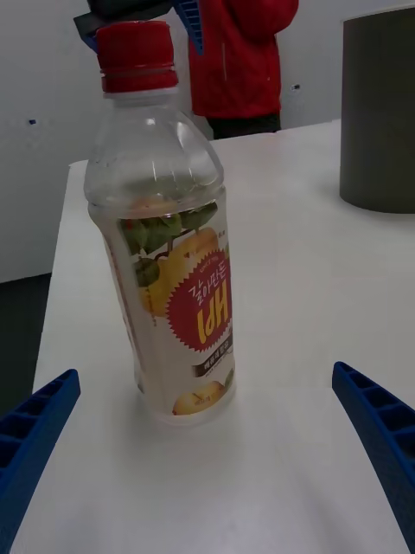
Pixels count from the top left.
The bottle is approximately 2 inches in width.
The maximum extent of the bottle is roughly 8 inches.
The distance from the camera to the bottle is 5 inches.
